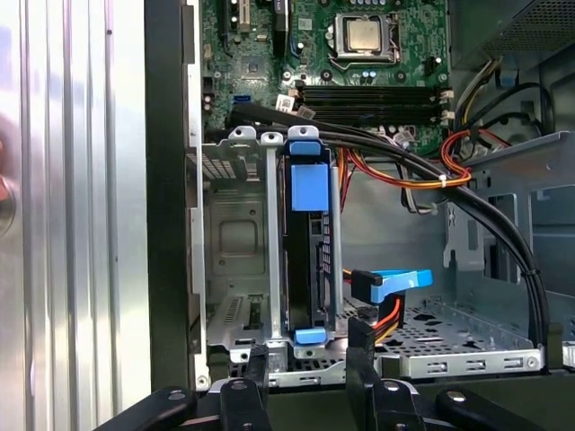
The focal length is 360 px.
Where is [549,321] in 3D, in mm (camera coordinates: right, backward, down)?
(160, -214, 62)

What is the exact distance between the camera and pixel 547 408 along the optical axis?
0.624 feet

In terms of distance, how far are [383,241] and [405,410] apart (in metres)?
0.281

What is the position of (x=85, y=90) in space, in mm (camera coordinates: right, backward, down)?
(-200, -348, -128)

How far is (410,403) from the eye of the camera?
0.311 feet

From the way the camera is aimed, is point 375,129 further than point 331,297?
Yes

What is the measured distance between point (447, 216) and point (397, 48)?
0.176 m

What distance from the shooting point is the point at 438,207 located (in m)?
0.334

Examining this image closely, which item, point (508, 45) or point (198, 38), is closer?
point (198, 38)

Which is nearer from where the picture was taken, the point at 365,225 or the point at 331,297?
the point at 331,297

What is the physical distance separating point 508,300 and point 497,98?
192 millimetres

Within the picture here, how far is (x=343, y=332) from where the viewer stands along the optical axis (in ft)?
0.685

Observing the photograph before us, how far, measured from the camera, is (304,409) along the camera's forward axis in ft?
0.591

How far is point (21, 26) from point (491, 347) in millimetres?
493

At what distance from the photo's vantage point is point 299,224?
0.665ft

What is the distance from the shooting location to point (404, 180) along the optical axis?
270 millimetres

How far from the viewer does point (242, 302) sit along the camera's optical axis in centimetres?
31.1

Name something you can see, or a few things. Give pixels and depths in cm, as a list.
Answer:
- disk [307, 259]: 20.3 cm
